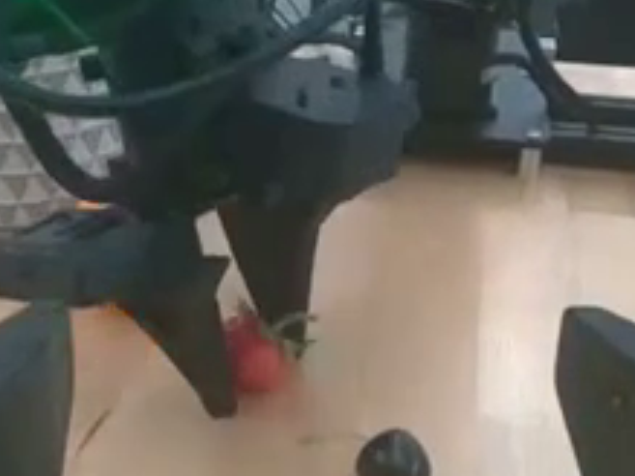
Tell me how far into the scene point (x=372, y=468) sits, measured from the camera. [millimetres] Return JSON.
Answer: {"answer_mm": 334}
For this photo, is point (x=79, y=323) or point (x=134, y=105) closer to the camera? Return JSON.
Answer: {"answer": "point (x=134, y=105)"}
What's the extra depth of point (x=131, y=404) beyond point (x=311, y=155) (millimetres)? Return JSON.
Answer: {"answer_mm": 63}
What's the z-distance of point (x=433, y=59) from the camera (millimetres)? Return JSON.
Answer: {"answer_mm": 576}
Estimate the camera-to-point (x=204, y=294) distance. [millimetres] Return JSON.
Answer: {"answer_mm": 339}
